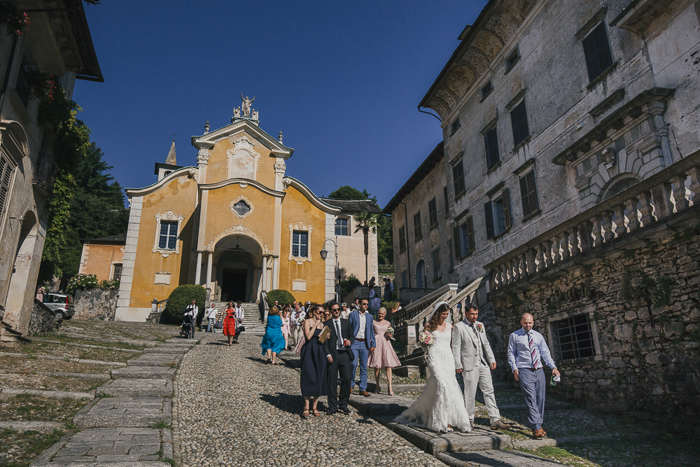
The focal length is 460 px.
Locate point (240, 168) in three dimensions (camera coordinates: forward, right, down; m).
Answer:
(30.45, -7.20, -4.28)

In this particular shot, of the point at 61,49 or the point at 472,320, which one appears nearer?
the point at 472,320

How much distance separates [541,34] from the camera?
52.6 feet

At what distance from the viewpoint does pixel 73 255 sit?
40562mm

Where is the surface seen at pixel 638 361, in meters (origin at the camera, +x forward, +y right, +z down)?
(7.43, 4.62, 2.05)

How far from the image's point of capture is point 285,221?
98.9ft

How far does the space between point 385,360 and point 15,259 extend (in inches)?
426

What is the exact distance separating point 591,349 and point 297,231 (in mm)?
23184

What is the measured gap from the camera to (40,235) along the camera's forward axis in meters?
13.7

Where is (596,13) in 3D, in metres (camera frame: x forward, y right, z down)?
(13.27, 7.06, -6.29)

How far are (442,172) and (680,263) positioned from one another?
61.5ft

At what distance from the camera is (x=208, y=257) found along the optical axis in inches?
1059

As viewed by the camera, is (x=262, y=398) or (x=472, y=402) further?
(x=262, y=398)

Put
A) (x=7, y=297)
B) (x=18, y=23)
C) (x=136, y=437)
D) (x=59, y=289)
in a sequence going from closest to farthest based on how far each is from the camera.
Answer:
(x=136, y=437)
(x=18, y=23)
(x=7, y=297)
(x=59, y=289)

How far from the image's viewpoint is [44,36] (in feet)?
41.6

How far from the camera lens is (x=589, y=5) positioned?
13.7 metres

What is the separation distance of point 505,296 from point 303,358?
5938 mm

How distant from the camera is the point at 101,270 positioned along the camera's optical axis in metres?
38.6

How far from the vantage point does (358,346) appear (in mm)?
9344

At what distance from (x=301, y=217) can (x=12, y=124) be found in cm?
2033

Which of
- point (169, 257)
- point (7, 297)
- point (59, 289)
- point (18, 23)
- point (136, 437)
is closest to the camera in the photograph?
point (136, 437)

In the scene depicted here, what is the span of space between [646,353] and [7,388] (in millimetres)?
9905

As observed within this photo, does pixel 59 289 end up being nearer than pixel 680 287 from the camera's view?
No
